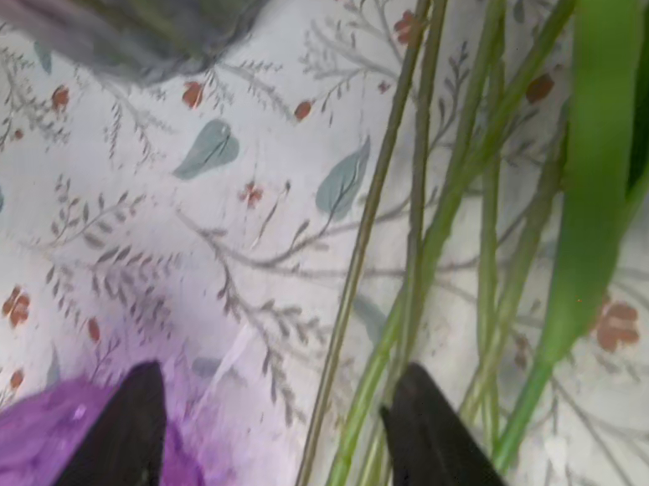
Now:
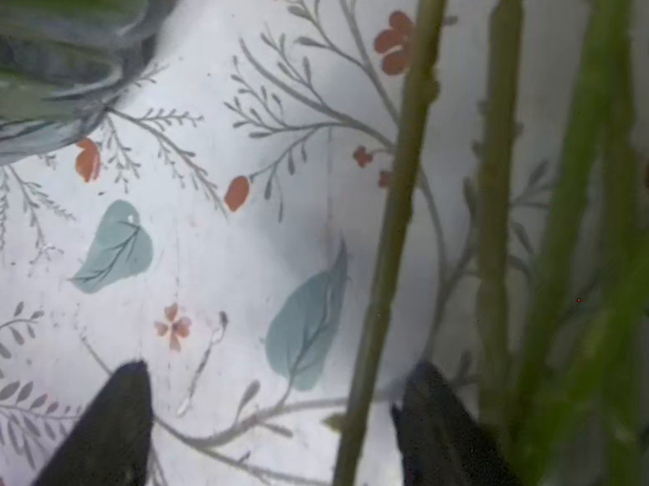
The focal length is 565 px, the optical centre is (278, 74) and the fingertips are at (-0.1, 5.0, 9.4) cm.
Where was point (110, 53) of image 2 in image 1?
[236, 19]
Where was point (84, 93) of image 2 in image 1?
[218, 41]
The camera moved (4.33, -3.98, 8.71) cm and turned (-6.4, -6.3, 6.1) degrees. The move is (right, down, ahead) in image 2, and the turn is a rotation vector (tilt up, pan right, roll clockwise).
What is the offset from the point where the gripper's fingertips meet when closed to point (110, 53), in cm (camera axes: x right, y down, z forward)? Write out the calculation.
Same point in image 1: (236, 19)
Lens distortion: small
Without the rotation = (236, 19) rotated by (6.4, 6.3, -6.1) degrees = (289, -44)
Parallax in x = 289 - 110 = 179 px
Pixels from centre = 289 - 278 = 11 px
Depth = (focal length × move right - pixels from centre × move ahead) / parallax = (565 × 4.33 - 11 × 8.71) / 179 = (2446.45 - 95.81) / 179 = 2350.64 / 179 = 13.1 cm
Right of the camera = (x - centre x) × depth / focal length = (110 - 278) × 13.1 / 565 = -3.9 cm
Down from the camera = (y - centre y) × depth / focal length = (53 - 74) × 13.1 / 565 = -0.5 cm
Offset = (right, down, depth) - fingertips = (-3.9, -0.5, 13.1) - (-0.1, 5.0, 9.4) = (-3.8, -5.5, 3.7) cm
If I closed now, would that point be between the fingertips? no
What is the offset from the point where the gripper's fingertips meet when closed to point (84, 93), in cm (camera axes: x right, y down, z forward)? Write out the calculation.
Same point in image 1: (218, 41)
Lens distortion: small
Without the rotation = (218, 41) rotated by (6.4, 6.3, -6.1) degrees = (273, -19)
Parallax in x = 273 - 84 = 189 px
Pixels from centre = 273 - 278 = -5 px
Depth = (focal length × move right - pixels from centre × move ahead) / parallax = (565 × 4.33 - (-5) × 8.71) / 189 = (2446.45 - (-43.55)) / 189 = 2490 / 189 = 13.2 cm
Right of the camera = (x - centre x) × depth / focal length = (84 - 278) × 13.2 / 565 = -4.5 cm
Down from the camera = (y - centre y) × depth / focal length = (93 - 74) × 13.2 / 565 = 0.4 cm
Offset = (right, down, depth) - fingertips = (-4.5, 0.4, 13.2) - (-0.1, 5.0, 9.4) = (-4.4, -4.6, 3.8) cm
If I closed now, would that point be between the fingertips? no
